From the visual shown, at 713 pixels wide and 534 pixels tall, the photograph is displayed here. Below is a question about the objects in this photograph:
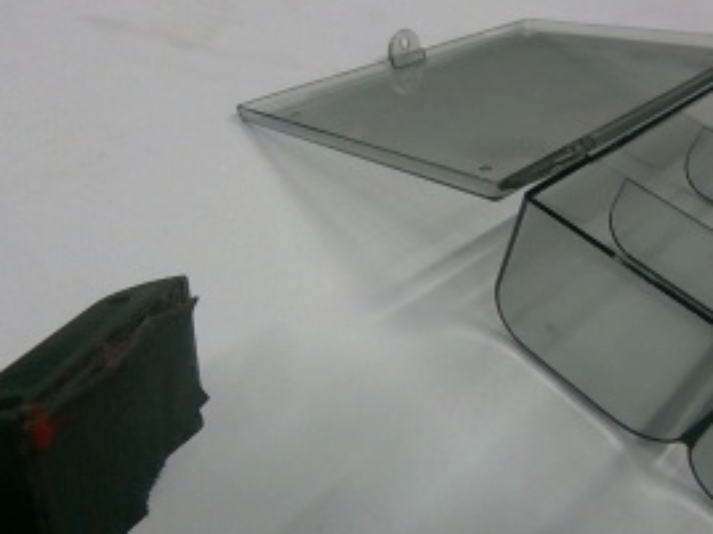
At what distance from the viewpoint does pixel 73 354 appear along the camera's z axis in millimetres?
70

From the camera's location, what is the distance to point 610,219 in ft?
0.611

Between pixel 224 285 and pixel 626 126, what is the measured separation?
4.82 inches

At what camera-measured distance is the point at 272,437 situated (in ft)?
0.443

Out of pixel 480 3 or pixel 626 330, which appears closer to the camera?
pixel 626 330

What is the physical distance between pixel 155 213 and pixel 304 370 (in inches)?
2.94

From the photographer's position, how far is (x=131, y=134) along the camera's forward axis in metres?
0.215

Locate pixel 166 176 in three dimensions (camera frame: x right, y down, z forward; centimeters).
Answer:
(-6.2, -3.0, 19.9)

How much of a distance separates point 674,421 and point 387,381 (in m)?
0.070

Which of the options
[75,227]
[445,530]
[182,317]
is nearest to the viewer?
[182,317]

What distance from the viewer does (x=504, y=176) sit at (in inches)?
5.61

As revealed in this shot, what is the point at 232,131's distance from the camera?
8.71 inches

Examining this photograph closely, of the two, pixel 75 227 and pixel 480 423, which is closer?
pixel 480 423

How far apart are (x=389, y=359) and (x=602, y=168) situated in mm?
80

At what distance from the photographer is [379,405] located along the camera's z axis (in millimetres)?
143

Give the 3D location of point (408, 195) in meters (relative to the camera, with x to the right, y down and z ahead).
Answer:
(0.019, -0.025, 0.203)

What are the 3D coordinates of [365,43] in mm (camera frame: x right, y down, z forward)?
(5, -108, 283)

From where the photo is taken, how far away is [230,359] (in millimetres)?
149

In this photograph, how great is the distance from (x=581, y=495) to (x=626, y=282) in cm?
5.1

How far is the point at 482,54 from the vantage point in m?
0.282

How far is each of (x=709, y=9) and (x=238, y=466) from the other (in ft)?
1.397

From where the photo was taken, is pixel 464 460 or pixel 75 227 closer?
pixel 464 460

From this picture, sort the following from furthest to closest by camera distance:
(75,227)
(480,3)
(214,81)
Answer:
(480,3) → (214,81) → (75,227)
